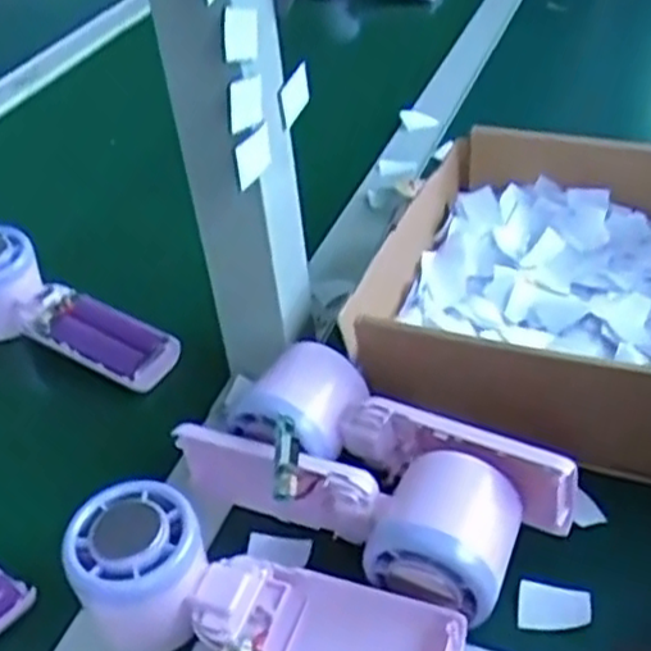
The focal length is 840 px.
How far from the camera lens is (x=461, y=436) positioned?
37.2 centimetres

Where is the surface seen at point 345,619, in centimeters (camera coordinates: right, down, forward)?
(0.8, 11.9, 34.3)

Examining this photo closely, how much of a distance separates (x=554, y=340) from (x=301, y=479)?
179mm

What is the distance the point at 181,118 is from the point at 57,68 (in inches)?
21.49

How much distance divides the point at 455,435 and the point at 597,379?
0.068 meters

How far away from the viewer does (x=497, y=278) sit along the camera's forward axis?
49.2cm

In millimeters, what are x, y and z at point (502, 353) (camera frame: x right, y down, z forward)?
(82, 13, 387)

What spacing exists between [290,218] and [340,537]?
0.163m

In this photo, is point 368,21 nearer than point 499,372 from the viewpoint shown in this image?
No

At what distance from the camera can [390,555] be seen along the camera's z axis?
34.4 cm

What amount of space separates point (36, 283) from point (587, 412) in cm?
34.4

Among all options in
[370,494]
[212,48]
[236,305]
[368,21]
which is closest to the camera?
[212,48]

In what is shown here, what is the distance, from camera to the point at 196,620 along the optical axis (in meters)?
0.345

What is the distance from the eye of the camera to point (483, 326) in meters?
0.469

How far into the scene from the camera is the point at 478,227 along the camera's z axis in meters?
0.527

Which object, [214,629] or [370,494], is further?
[370,494]

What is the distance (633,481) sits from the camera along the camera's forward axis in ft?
1.357

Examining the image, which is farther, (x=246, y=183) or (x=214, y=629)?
(x=246, y=183)

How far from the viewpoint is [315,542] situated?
400 mm

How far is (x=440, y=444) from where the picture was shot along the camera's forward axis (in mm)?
375

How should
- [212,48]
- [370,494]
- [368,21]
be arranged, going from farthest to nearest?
[368,21] → [370,494] → [212,48]

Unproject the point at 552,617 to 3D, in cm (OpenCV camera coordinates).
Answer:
(9.7, 12.4, 36.1)

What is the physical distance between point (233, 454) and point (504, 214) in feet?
0.797
